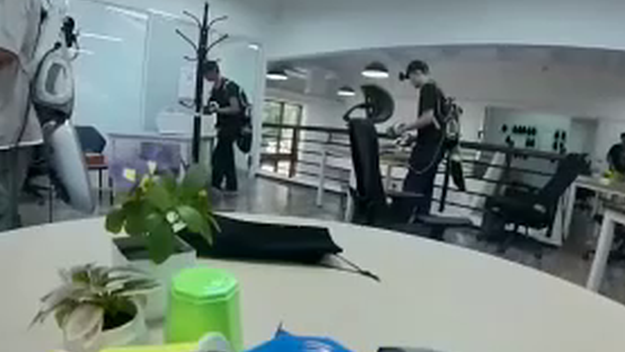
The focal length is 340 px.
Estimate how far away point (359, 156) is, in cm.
150.4
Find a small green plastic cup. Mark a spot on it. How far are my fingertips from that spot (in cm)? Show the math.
Where the fingertips would meet: pixel (328, 344), depth ≈ 11.0 cm
Small green plastic cup: pixel (204, 303), depth ≈ 21.2 cm
Forward = object depth - fingertip depth = 21.2 - 11.0 = 10.2 cm
Right of the fingertips ≈ -7.4 cm
Down from the fingertips ≈ 2.3 cm
Straight-line distance = sqrt(forward^2 + right^2 + down^2) = sqrt(10.2^2 + (-7.4)^2 + 2.3^2) = 12.8 cm
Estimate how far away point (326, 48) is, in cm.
472.1
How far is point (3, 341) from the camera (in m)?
0.22
